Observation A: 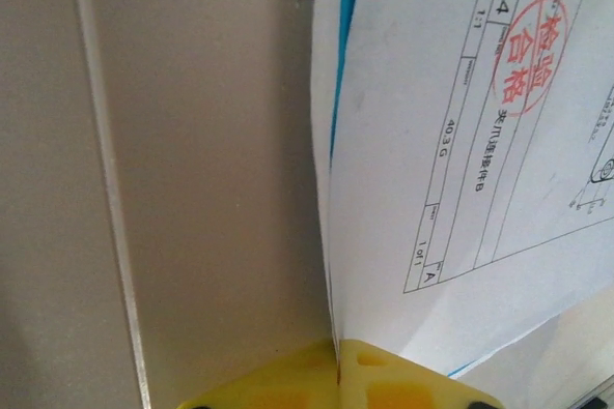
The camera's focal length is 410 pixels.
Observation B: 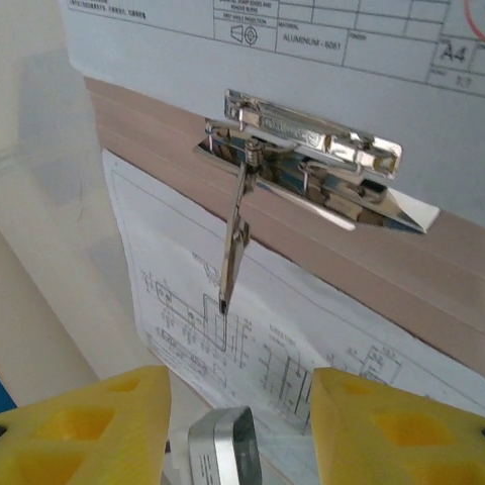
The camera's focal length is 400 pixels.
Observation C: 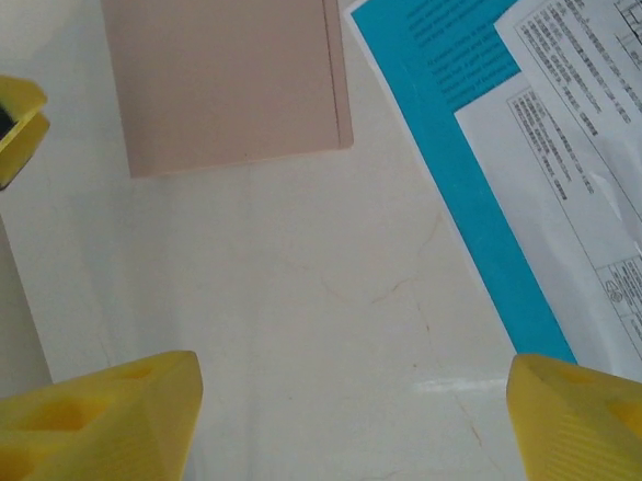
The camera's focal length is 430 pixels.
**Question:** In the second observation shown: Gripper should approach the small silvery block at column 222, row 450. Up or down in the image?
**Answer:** Down

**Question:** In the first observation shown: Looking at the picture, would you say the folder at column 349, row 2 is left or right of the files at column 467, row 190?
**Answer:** Left

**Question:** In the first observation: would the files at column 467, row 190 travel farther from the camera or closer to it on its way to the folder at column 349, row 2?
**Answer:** Closer

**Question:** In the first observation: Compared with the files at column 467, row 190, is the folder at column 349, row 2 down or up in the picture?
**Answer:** Up

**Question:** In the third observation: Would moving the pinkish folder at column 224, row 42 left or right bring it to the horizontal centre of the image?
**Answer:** Right

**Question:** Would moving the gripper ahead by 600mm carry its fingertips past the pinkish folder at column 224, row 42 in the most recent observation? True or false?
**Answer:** True

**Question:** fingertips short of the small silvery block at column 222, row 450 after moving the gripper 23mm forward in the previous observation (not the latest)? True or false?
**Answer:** True

